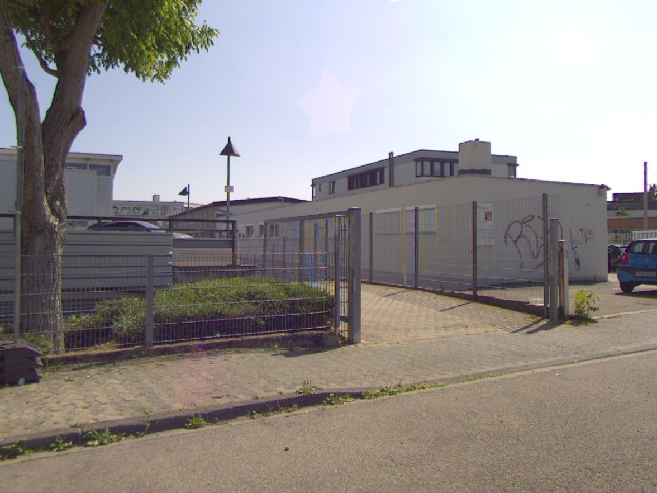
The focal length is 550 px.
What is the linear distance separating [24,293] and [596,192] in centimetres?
1917

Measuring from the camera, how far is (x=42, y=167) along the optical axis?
25.7ft

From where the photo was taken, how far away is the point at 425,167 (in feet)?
198

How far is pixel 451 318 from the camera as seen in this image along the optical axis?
10.1 metres

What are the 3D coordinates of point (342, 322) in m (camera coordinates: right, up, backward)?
(0.22, -1.25, -9.48)

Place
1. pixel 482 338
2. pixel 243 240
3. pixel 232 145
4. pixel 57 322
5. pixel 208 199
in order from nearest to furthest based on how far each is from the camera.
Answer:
pixel 57 322 → pixel 482 338 → pixel 232 145 → pixel 243 240 → pixel 208 199

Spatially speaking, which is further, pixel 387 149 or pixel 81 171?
pixel 387 149

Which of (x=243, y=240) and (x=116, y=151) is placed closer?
(x=243, y=240)

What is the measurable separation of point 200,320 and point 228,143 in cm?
1115

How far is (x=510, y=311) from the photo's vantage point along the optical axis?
35.7 ft

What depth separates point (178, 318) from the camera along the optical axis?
6.74 m

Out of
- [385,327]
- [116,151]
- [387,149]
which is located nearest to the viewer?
[385,327]

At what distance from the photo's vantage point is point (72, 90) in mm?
8043

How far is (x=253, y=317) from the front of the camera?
7.93 meters

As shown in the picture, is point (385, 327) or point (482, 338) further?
point (385, 327)

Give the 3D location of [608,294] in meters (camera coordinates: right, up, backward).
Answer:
(6.58, -1.09, -13.62)

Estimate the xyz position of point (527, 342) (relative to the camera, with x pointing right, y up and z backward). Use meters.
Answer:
(2.88, -1.34, -8.31)

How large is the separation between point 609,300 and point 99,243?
431 inches

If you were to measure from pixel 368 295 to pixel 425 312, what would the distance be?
258 cm

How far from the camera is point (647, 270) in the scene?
49.5 feet

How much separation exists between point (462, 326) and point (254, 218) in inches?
1196

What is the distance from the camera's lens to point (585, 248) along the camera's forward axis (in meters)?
20.3

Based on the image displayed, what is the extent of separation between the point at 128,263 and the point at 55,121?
369 cm
